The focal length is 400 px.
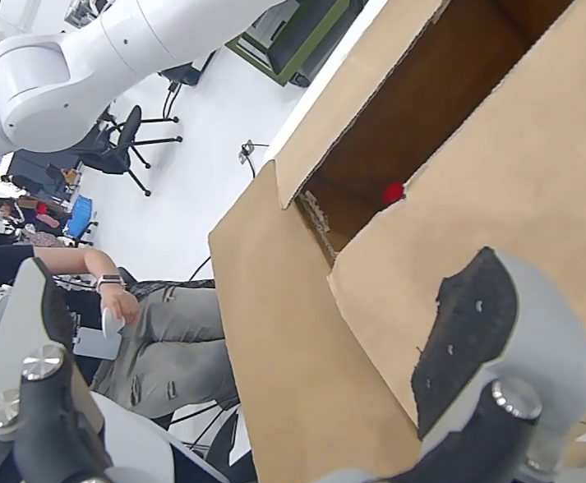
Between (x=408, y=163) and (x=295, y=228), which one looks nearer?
(x=295, y=228)

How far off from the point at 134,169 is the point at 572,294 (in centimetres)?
395.2

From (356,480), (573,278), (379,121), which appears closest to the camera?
(356,480)

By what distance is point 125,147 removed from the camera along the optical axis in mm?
3115

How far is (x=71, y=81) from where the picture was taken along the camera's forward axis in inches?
15.35

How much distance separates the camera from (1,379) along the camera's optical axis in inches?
3.03

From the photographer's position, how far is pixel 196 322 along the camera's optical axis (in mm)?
990

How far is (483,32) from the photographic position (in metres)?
0.37

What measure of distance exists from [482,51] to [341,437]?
1.190 ft

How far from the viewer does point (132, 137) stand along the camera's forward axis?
3.15 metres

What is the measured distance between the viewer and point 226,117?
2.62 metres

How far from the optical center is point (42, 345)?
0.267 ft

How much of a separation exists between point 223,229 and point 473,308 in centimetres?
35.1

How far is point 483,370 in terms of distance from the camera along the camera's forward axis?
0.252 feet

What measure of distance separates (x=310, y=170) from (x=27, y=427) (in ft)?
0.93

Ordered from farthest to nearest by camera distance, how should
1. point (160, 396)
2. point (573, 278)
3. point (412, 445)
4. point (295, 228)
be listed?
point (160, 396) > point (295, 228) > point (412, 445) > point (573, 278)

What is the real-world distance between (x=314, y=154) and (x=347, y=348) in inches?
6.43

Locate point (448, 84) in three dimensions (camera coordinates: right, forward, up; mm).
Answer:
(149, 391, 152)

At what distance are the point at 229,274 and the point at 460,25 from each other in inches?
12.21

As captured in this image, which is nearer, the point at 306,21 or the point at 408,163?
the point at 408,163

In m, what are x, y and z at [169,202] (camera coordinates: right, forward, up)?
(-0.945, 2.868, 0.276)

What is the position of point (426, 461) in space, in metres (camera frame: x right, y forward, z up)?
(0.023, 0.069, -0.038)

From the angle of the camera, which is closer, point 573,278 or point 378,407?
point 573,278
